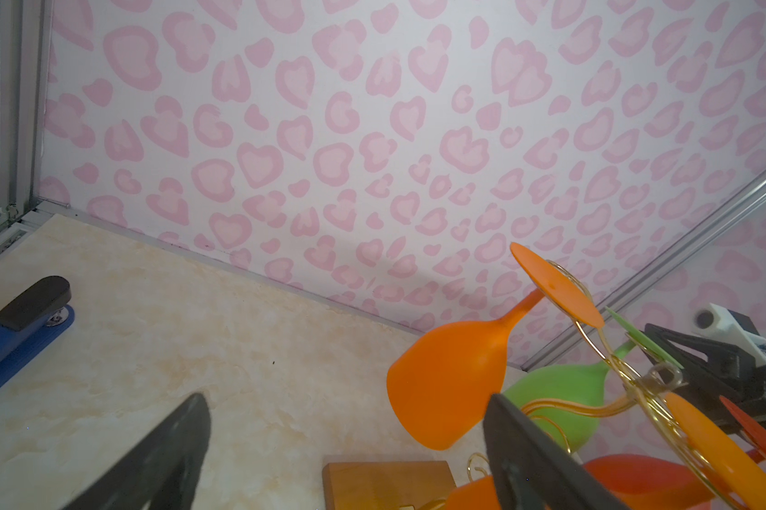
Input: Given the gripper's current pointing direction, how far ahead of the fingertips is the blue stapler at (34,319)?
Output: 17.2 centimeters
Input: Sideways move to line up with the blue stapler at (34,319), please.
Output: left by 30.6 centimeters
